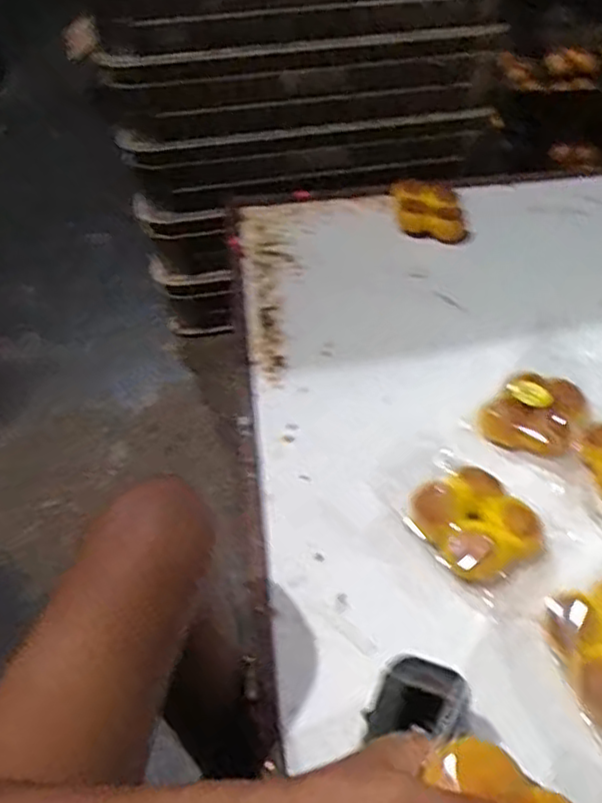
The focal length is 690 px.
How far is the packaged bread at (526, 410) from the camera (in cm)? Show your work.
Endpoints: (477, 414), (588, 414)
Actual span ≈ 13.0 cm
Span in the image = 588 − 477 = 111 px
Distance from the camera = focal length × actual span ÷ span in the image = 690 × 13.0 ÷ 111 = 80.8 cm
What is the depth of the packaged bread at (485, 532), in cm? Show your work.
Endpoints: (426, 482), (505, 577)
Actual span ≈ 12.6 cm
Span in the image = √((505 − 426)² + (577 − 482)²) = 124 px
Distance from the camera = focal length × actual span ÷ span in the image = 690 × 12.6 ÷ 124 = 70.1 cm
